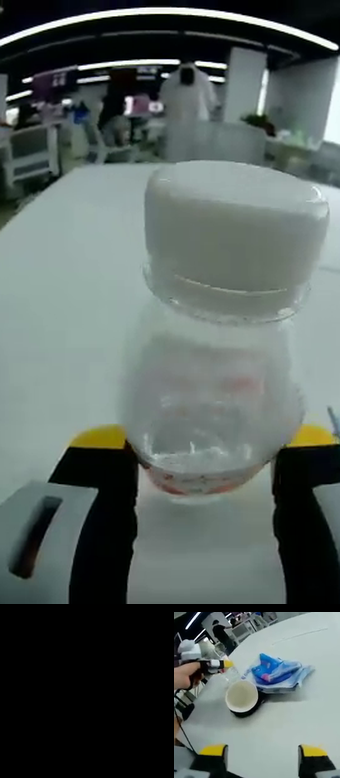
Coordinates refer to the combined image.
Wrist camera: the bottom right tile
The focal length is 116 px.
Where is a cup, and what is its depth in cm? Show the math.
Position in the image: (241, 697)
Endpoints: (231, 711), (254, 685)
Apparent span = sqrt((254 - 231)**2 + (711 - 685)**2) = 35 px
Physical span ~ 7.8 cm
Distance from the camera = focal length * physical span / apparent span = 116 * 7.8 / 35 = 25.9 cm
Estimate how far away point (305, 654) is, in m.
0.345
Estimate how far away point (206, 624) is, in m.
4.478
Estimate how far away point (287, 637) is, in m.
0.540
